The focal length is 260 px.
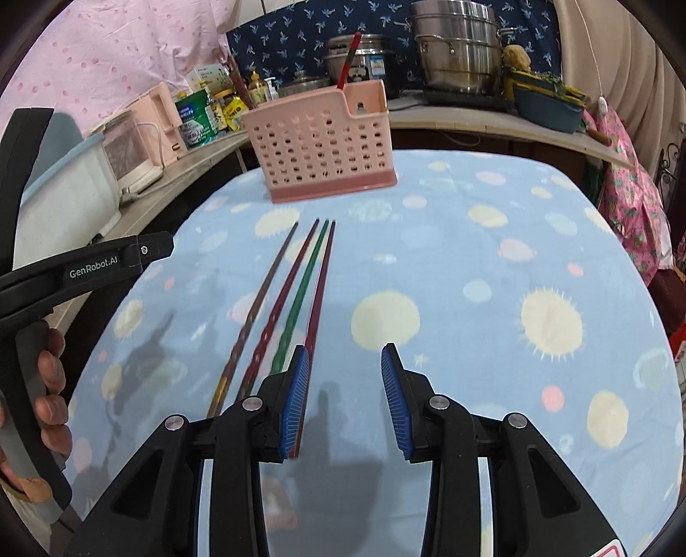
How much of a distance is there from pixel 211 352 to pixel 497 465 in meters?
0.219

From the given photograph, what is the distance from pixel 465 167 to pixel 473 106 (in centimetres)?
43.7

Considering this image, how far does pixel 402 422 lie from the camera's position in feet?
0.245

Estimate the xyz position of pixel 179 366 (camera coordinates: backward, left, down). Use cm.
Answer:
(-20.0, 15.0, 7.1)

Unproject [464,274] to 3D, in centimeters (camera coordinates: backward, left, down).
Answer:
(-21.2, -10.2, -1.2)

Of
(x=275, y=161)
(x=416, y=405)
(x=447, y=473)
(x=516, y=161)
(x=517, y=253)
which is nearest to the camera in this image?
(x=447, y=473)

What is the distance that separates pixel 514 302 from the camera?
7.15 inches

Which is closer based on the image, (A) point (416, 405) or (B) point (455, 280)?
(A) point (416, 405)

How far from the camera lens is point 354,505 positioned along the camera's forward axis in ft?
0.373

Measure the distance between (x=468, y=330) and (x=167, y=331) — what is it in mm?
280

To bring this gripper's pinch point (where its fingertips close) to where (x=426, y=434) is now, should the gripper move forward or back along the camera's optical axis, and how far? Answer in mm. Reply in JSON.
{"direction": "back", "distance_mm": 62}

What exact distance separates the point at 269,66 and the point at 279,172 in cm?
104.9

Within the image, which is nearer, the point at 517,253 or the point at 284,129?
the point at 517,253

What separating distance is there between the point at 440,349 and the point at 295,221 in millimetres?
229

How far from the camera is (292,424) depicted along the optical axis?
77mm

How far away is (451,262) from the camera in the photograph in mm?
225

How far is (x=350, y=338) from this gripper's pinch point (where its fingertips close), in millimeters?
64

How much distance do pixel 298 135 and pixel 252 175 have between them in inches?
9.73

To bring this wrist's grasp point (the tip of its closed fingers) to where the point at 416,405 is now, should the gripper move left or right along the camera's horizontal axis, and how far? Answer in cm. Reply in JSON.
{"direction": "right", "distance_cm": 2.2}

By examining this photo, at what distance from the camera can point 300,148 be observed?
0.995ft

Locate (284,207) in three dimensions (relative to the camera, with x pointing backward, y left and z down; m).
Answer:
(-0.351, 0.084, -0.112)

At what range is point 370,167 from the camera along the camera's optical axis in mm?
326

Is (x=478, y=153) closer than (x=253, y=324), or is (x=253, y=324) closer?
(x=253, y=324)

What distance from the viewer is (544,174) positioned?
0.323m

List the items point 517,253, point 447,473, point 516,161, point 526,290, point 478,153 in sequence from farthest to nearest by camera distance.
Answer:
point 478,153, point 516,161, point 517,253, point 526,290, point 447,473

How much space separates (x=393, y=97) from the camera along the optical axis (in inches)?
28.72

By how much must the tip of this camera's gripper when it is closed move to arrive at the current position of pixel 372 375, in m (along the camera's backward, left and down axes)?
(-0.041, -0.017, 0.021)
